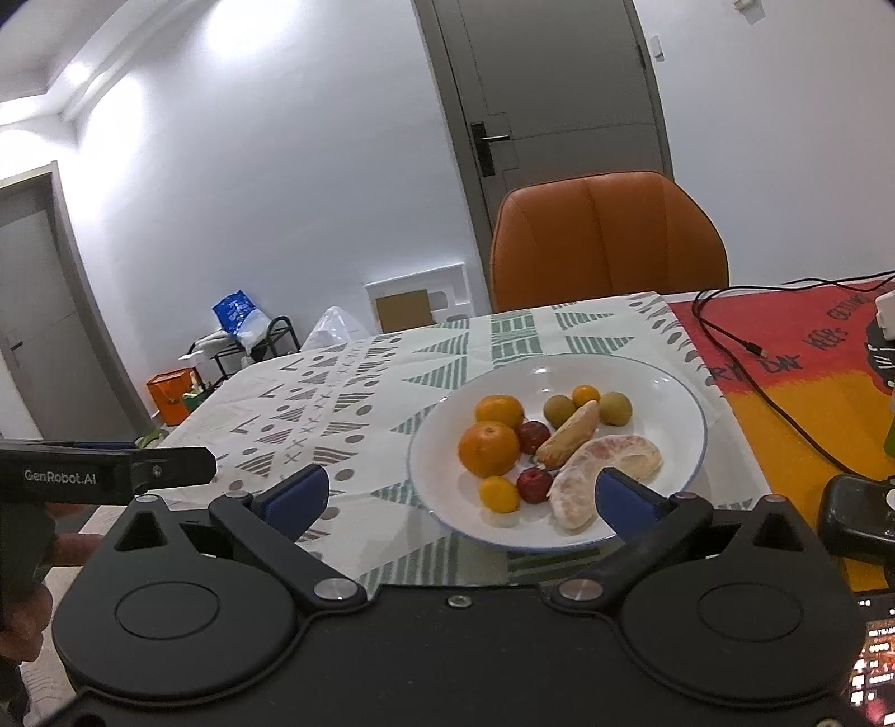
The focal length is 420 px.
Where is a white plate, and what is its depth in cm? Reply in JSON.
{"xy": [669, 418], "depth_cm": 27.4}
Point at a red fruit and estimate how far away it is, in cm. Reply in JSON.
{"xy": [532, 485], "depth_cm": 25.9}
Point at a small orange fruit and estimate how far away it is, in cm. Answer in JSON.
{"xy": [489, 445], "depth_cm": 28.5}
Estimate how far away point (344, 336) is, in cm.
176.0
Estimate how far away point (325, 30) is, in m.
1.321
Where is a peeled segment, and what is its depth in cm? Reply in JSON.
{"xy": [635, 455], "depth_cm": 25.9}
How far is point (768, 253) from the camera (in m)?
0.909
